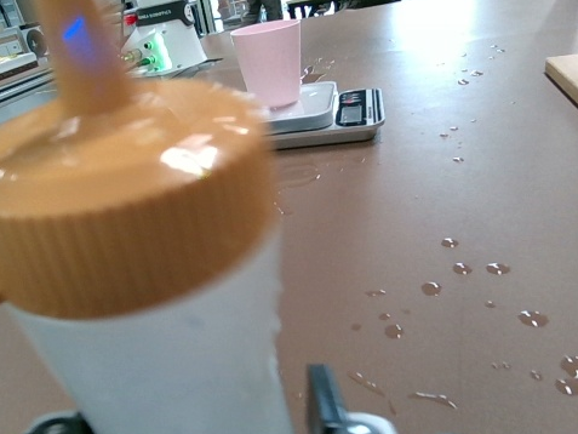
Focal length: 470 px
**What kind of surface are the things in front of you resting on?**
They are on a smooth brown tabletop.

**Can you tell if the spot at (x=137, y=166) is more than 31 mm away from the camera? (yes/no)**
Yes.

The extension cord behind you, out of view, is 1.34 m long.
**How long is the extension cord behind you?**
1.34 m

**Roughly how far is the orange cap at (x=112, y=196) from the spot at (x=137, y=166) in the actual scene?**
6 mm.

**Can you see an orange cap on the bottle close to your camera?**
Yes, the bottle close to the camera has an orange cap.

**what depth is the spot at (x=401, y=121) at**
532 mm.

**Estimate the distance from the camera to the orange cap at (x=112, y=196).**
69 mm.

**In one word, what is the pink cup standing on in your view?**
Scale

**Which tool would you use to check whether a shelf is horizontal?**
A spirit level

